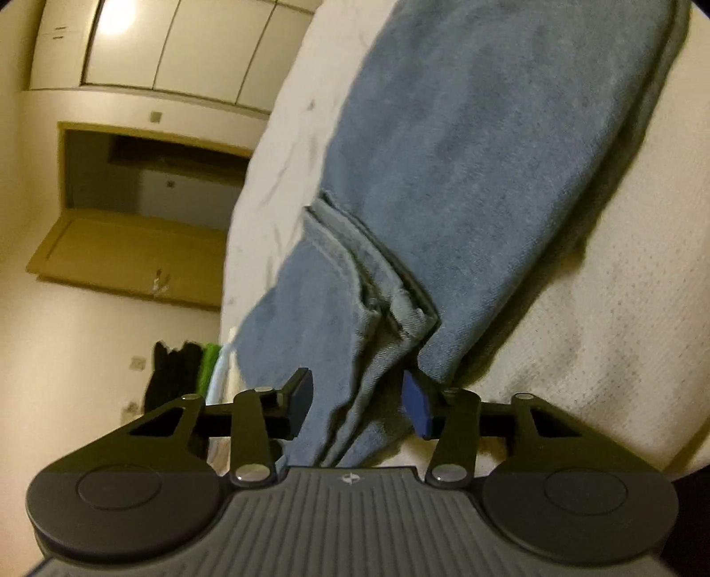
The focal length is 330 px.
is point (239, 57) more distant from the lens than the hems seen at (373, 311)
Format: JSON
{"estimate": true}
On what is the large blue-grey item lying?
On pale cream bedding
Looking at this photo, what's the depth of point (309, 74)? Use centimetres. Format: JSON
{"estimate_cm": 58.3}
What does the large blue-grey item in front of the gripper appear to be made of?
Denim-like fabric
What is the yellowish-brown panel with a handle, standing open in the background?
A door
